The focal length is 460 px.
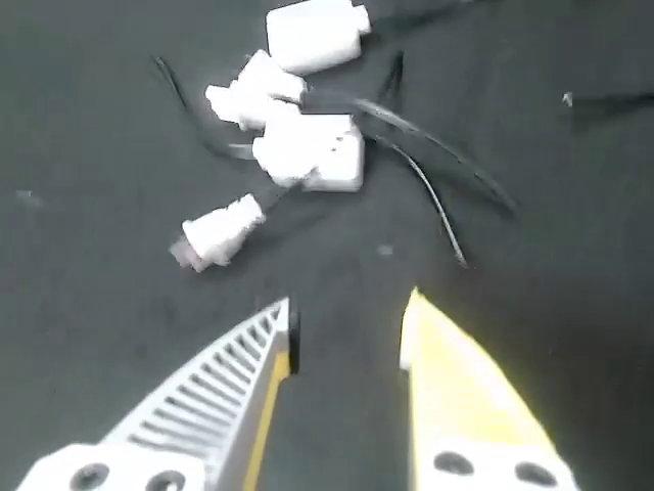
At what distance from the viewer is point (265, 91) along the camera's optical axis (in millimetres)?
278

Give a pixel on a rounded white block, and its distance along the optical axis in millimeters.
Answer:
(315, 31), 270 millimeters

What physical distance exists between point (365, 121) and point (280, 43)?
0.068 metres

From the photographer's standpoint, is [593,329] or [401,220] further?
[401,220]

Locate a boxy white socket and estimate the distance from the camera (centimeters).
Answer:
(313, 153), 24.4 centimeters

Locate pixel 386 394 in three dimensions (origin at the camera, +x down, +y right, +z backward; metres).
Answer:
(0.072, 0.033, -0.218)

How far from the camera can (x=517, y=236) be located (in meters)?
0.228

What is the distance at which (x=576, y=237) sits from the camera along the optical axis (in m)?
0.222

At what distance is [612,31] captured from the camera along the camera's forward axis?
253 millimetres

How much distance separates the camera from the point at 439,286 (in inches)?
8.98

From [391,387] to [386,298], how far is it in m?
0.042

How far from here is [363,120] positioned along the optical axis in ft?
0.873

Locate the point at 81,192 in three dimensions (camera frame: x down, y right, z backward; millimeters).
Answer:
(-30, -147, -291)

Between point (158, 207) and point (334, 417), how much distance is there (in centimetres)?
15.6

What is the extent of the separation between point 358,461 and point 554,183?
164 mm

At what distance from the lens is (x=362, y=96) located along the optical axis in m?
0.272

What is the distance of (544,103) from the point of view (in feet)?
0.811

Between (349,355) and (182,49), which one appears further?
(182,49)

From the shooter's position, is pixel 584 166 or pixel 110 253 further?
pixel 110 253
